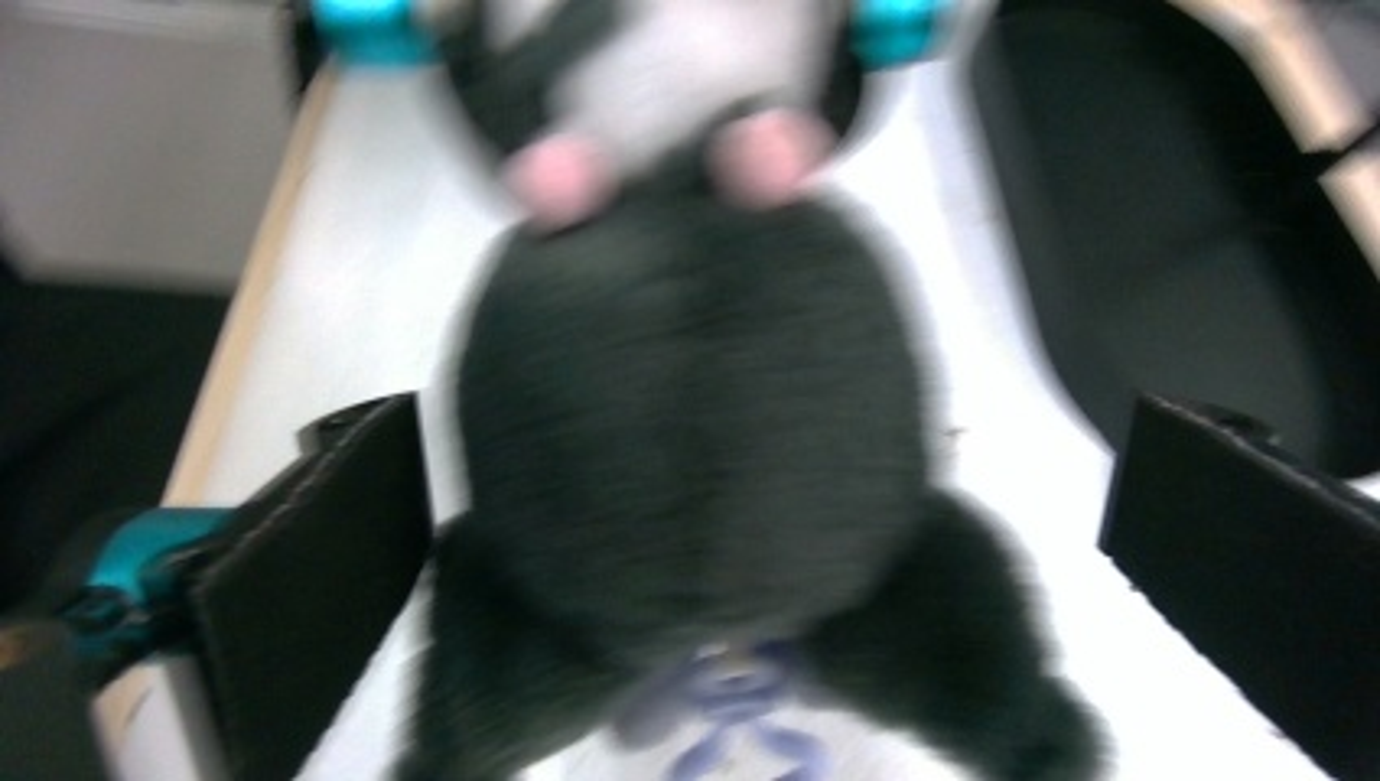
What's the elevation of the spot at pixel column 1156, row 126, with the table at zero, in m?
0.000
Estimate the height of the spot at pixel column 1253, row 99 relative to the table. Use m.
0.019
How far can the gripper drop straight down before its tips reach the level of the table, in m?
0.129
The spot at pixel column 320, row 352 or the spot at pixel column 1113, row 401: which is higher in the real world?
spot at pixel column 1113, row 401
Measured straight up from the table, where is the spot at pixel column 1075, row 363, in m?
0.017
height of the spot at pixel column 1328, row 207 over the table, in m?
0.026
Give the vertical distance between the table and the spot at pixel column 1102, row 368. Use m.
0.027
